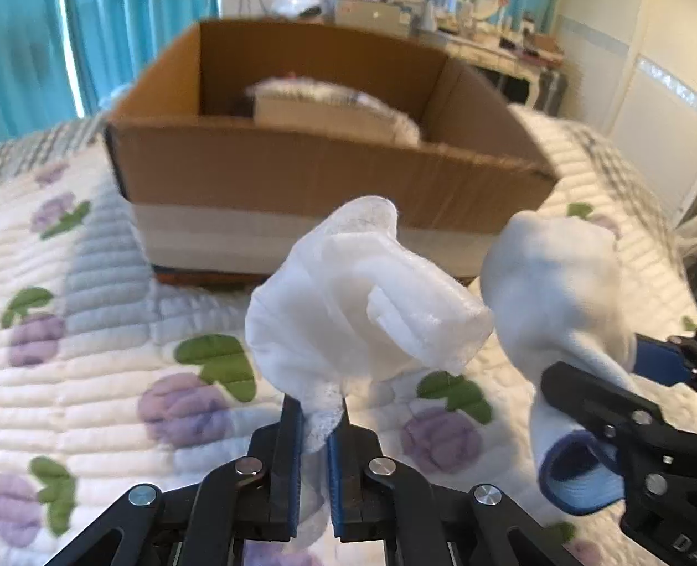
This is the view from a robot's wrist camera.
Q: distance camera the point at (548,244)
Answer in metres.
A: 0.123
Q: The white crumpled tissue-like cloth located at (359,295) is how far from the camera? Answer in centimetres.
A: 9.1
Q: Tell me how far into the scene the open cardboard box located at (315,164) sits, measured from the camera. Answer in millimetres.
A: 125
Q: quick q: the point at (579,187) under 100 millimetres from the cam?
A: no
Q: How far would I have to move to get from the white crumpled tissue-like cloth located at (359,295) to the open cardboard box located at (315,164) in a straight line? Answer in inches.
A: 2.4
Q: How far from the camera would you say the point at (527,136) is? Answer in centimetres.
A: 17.5
